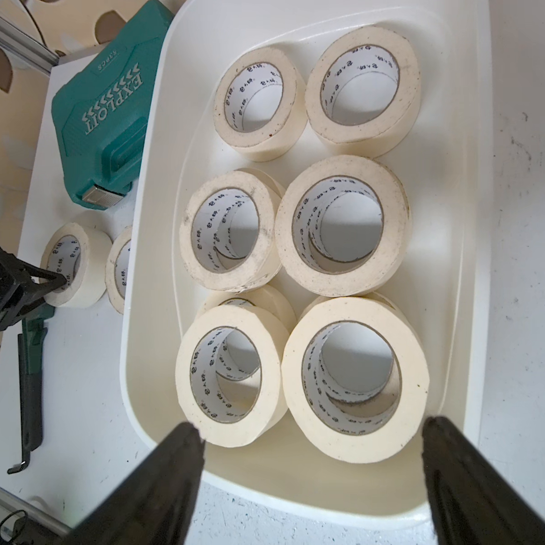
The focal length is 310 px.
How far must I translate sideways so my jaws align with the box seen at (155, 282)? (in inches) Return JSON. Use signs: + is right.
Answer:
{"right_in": -6.6}
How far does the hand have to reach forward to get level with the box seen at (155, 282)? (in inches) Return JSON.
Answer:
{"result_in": 9.3}
